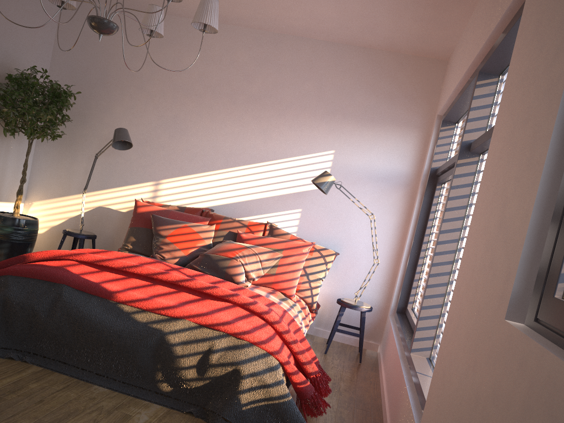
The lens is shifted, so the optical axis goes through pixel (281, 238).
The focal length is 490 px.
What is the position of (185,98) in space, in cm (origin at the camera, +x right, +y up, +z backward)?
(-101, 147, -513)

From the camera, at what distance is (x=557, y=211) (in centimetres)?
124

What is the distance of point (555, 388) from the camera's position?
911 millimetres

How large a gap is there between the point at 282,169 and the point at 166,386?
9.11 feet

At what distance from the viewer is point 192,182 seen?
5147 mm

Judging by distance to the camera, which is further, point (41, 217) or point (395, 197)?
point (41, 217)

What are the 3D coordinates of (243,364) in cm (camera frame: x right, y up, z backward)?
(-21, -69, -266)

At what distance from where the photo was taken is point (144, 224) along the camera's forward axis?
14.8 feet

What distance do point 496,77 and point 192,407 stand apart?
2.66 metres

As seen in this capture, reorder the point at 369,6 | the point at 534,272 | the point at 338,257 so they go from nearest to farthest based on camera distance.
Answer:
1. the point at 534,272
2. the point at 369,6
3. the point at 338,257

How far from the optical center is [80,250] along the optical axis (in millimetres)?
3613

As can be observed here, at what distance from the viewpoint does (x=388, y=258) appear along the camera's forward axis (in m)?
4.82

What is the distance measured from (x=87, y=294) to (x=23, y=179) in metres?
2.53

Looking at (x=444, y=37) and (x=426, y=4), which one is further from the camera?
(x=444, y=37)

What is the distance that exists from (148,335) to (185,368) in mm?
286

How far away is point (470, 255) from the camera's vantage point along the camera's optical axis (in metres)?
1.86

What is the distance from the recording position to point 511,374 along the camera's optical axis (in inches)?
45.2

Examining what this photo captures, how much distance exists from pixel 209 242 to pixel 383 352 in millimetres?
1867

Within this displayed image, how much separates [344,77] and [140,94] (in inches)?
85.4

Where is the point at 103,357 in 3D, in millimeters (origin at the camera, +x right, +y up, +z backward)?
(-1036, -692, -2826)

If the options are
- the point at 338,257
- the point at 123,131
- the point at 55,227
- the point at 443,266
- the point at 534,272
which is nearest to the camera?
the point at 534,272

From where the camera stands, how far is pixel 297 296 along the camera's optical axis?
4.40 meters

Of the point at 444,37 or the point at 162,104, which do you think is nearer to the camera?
the point at 444,37
